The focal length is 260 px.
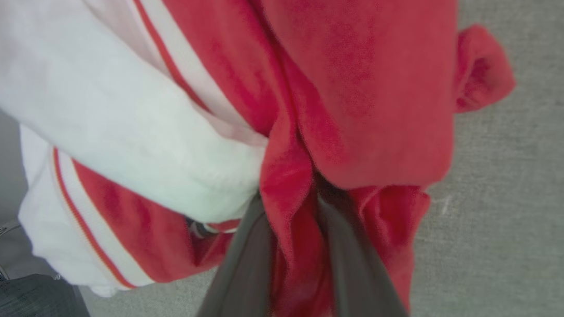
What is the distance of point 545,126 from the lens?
2.62 inches

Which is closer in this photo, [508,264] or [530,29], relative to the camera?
[530,29]

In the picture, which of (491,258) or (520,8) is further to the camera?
(491,258)

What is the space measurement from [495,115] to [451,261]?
51 mm

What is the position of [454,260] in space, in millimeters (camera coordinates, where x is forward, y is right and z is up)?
(86, 60, -36)

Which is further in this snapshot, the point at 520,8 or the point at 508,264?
the point at 508,264

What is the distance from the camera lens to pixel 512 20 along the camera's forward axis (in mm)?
61

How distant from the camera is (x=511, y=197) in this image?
0.246 ft

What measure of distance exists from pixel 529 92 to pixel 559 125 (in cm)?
1.3

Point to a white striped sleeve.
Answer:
(115, 120)

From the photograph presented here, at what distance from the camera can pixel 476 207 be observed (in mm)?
79

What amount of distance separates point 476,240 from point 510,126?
3.9 cm

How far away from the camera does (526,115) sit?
0.220ft

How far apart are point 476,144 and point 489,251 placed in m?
0.04

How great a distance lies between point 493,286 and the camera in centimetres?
8.6

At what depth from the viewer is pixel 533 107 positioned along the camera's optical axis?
0.216ft

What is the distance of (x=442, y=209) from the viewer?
0.268ft

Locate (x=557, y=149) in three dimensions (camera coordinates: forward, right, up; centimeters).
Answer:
(6.8, 8.0, 0.2)
